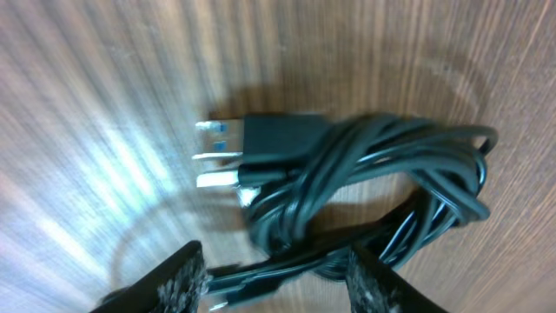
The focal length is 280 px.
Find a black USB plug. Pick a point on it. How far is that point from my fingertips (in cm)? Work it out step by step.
Where the fingertips would meet: pixel (275, 257), depth ≈ 9.5 cm
Black USB plug: pixel (271, 140), depth ≈ 8.8 cm
Ahead = object depth - fingertip depth = 8.8 - 9.5 = -0.7 cm
Right of the fingertips ≈ -0.1 cm
Down from the fingertips ≈ -3.9 cm
Straight-line distance = √(ahead² + right² + down²) = √((-0.7)² + (-0.1)² + (-3.9)²) = 4.0 cm
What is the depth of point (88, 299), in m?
0.154
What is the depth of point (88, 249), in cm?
12.6
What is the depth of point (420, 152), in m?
0.095
